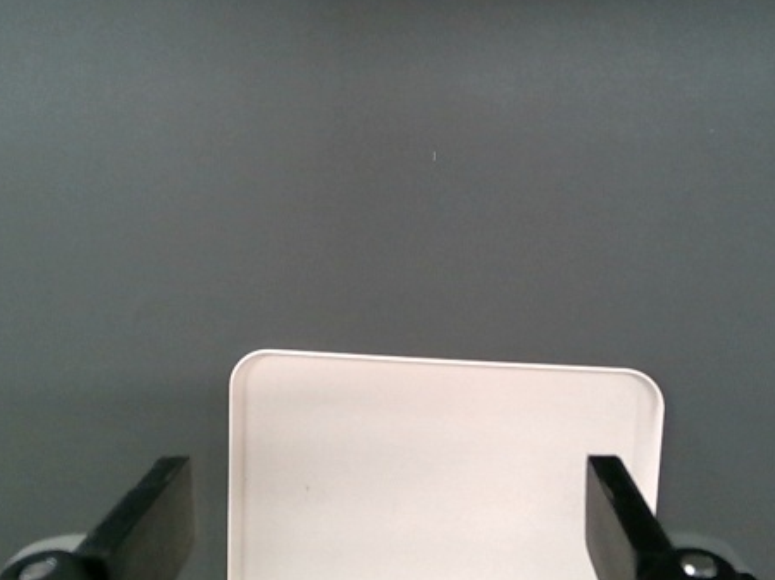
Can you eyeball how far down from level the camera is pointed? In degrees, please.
80
